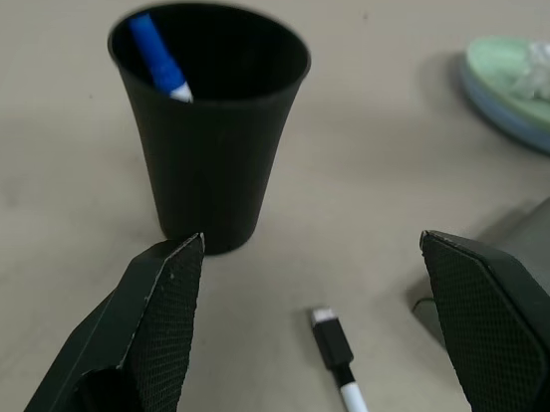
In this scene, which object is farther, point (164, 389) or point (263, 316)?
point (263, 316)

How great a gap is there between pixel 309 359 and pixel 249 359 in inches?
1.12

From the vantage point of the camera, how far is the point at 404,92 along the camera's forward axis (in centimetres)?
35.9

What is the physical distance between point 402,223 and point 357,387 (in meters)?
0.114

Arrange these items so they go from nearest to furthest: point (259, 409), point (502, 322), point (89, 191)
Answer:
1. point (502, 322)
2. point (259, 409)
3. point (89, 191)

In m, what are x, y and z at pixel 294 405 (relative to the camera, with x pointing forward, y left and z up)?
(0.170, -0.009, -0.088)

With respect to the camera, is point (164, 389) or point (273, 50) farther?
point (273, 50)

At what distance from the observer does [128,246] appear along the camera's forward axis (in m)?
0.209

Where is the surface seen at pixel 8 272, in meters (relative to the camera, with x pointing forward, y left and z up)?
(0.192, 0.131, -0.033)

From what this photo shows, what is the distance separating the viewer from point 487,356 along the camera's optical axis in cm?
7.1

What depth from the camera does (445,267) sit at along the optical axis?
90mm

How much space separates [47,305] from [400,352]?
171 mm

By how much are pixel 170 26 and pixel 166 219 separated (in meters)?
0.092

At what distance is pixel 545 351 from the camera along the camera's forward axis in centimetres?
5.7

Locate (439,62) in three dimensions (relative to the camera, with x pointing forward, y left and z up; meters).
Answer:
(0.400, -0.169, 0.147)

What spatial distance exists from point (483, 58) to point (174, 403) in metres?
0.433

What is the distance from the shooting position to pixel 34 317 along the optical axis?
0.587 feet

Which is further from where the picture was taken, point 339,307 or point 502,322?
point 339,307

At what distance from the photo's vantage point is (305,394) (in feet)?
0.570

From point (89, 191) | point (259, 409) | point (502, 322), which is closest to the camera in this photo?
point (502, 322)

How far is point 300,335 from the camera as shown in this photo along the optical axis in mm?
192

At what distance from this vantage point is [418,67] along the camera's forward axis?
0.390 metres
